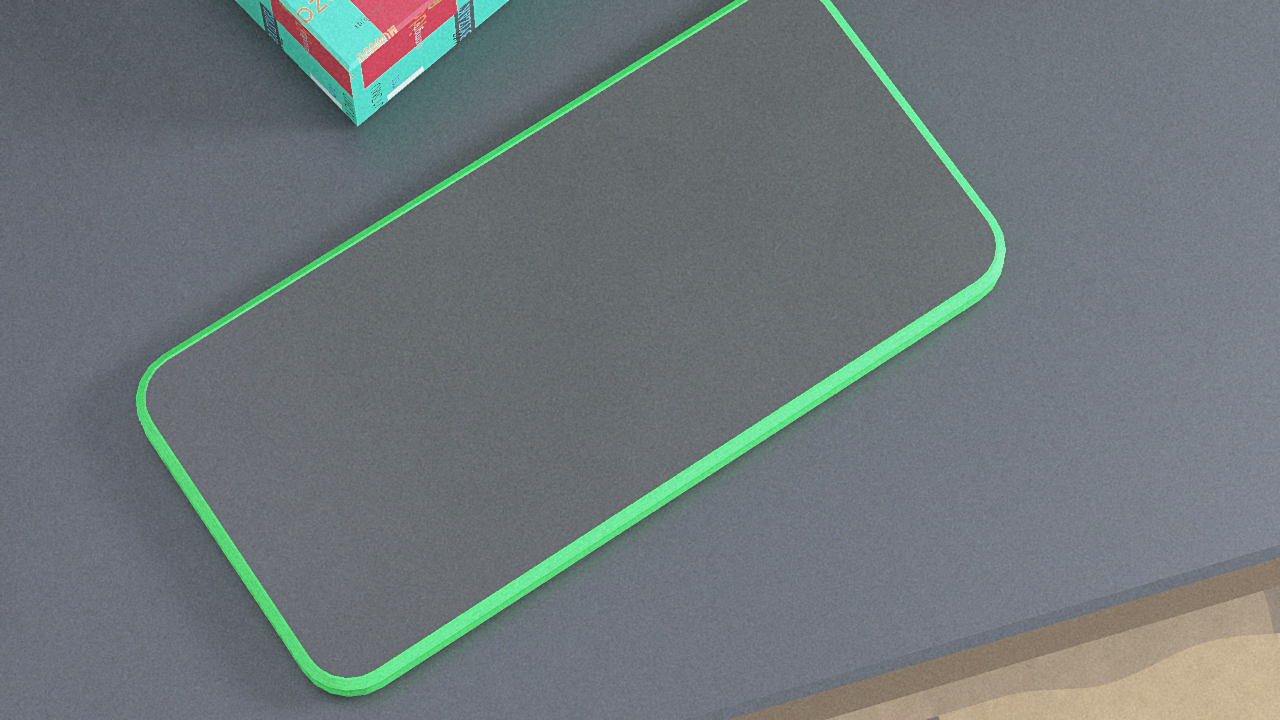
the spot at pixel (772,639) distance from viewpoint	27 inches
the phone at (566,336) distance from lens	28 inches
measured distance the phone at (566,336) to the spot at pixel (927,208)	3 inches
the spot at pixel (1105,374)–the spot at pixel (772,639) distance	3 inches
